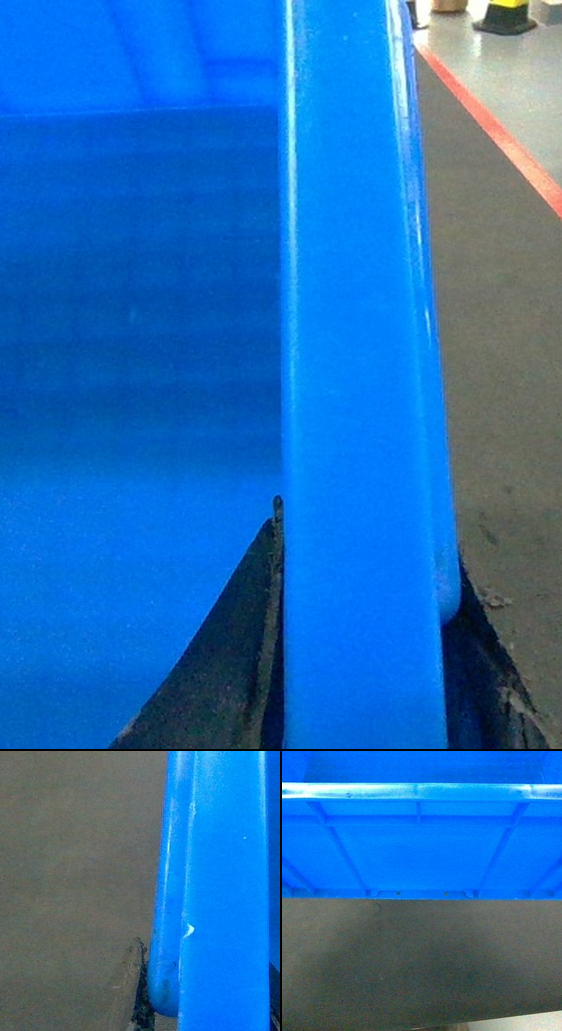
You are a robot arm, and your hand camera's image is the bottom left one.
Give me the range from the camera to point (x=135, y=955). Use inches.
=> 3.7
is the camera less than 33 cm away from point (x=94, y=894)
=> No
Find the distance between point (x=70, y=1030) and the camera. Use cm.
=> 38.5
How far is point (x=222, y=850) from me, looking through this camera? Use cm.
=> 6.8
